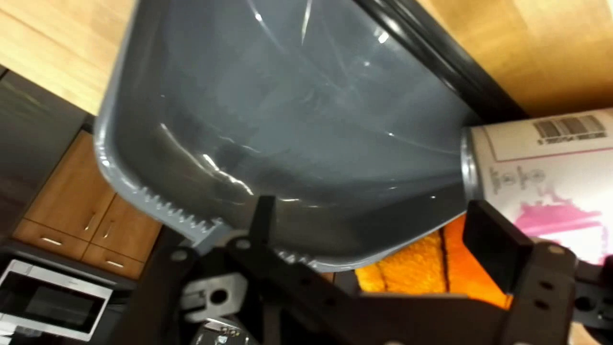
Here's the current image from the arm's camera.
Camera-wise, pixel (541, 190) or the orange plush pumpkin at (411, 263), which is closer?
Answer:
Looks like pixel (541, 190).
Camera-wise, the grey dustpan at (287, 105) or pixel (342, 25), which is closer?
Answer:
Looks like pixel (342, 25).
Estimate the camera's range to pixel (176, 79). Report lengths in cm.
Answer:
Looks like 22.1 cm.
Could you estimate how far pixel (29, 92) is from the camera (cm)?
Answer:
Close to 167.5 cm.
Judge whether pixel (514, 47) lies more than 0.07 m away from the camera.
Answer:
yes
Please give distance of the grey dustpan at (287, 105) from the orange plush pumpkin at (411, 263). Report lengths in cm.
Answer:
About 13.9 cm apart.
